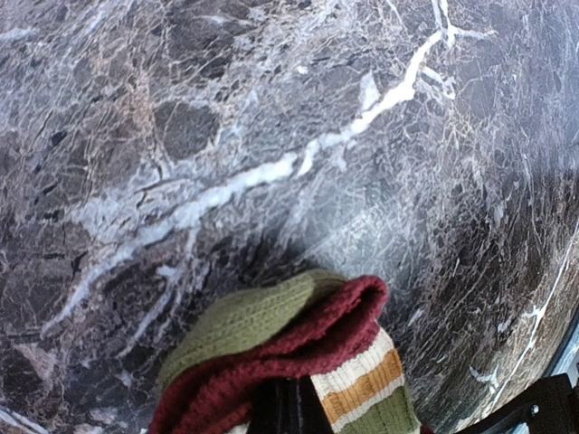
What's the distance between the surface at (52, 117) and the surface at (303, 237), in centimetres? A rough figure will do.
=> Around 8 centimetres
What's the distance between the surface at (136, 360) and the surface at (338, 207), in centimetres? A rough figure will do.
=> Around 8 centimetres
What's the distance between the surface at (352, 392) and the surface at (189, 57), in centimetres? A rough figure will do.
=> Around 12 centimetres
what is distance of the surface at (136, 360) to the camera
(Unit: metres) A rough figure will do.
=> Around 0.08 metres
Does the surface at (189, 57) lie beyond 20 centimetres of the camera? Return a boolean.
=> False
